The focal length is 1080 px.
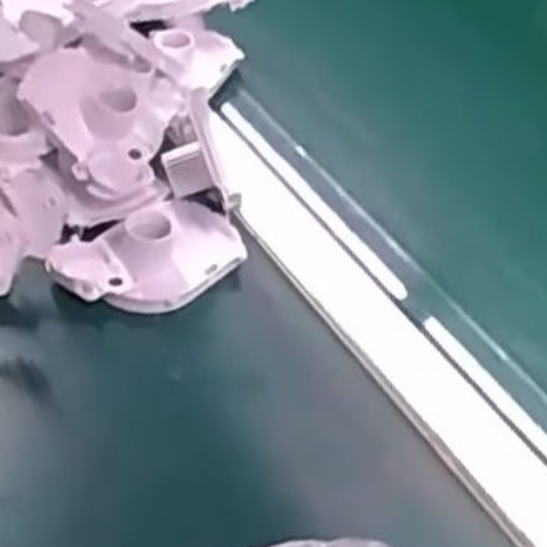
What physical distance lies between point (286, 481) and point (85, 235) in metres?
0.18

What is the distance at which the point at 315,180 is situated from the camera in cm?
68.0

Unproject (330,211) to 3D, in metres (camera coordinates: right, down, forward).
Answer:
(0.034, -0.037, 0.660)

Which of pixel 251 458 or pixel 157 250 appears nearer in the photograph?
pixel 251 458

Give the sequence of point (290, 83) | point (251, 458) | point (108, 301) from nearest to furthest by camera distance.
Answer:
point (251, 458) → point (108, 301) → point (290, 83)

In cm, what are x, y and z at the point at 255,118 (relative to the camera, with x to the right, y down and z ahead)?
(-1.4, -11.4, 79.2)

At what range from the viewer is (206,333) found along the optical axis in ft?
1.80

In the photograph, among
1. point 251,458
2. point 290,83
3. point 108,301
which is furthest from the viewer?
point 290,83

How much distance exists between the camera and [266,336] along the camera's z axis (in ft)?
1.77

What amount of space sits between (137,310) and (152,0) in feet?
0.91

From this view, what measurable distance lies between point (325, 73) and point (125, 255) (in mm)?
800

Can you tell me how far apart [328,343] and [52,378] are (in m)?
0.14

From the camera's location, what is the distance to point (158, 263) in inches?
22.26

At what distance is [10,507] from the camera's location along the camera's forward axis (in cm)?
46.0

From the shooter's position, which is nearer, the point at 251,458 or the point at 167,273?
the point at 251,458

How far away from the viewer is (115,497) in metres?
0.47

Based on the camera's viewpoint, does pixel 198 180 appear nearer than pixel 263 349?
No

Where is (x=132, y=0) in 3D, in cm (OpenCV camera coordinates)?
(-9.7, -18.7, 72.9)

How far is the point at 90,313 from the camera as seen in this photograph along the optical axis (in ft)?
1.81

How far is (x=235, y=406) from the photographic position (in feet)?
1.65

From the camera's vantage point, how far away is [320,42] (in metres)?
1.31

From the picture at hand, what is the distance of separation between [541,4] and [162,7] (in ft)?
2.19

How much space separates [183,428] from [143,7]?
1.151ft
